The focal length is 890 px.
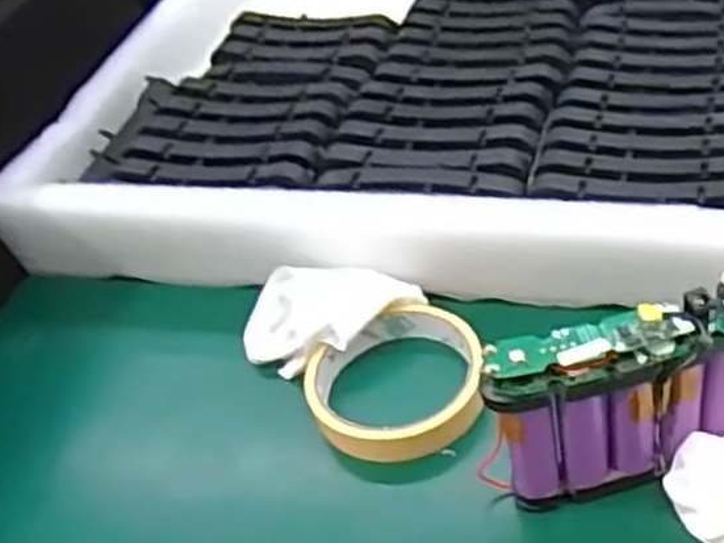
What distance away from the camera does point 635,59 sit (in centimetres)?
55.6

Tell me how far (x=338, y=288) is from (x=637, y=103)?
0.210 m

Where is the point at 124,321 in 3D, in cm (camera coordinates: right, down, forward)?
(-13.2, 3.1, 54.8)

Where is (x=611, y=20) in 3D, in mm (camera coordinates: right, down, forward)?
(166, -167, 597)

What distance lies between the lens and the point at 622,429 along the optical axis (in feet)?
1.176

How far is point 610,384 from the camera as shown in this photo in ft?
1.108

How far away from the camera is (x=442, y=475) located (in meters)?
0.417

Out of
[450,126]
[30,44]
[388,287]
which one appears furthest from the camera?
[30,44]

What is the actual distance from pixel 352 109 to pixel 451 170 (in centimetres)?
9.8

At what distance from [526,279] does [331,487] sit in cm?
15.1

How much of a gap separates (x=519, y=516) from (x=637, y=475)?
5.8 centimetres

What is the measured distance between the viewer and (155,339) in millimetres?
527

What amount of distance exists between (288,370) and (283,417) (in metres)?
0.032

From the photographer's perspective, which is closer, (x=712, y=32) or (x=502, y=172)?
(x=502, y=172)

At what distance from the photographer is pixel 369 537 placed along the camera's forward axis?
397 millimetres

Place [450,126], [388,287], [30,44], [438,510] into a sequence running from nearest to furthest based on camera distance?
[438,510], [388,287], [450,126], [30,44]

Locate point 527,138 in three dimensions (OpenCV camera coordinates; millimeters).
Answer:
(96, -77, 521)

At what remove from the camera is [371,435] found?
0.424 metres

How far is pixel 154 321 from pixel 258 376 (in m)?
0.085

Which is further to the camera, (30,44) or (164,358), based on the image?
(30,44)

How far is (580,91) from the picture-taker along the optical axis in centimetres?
54.4

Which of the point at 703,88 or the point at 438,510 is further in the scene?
the point at 703,88

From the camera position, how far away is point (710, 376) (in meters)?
0.362
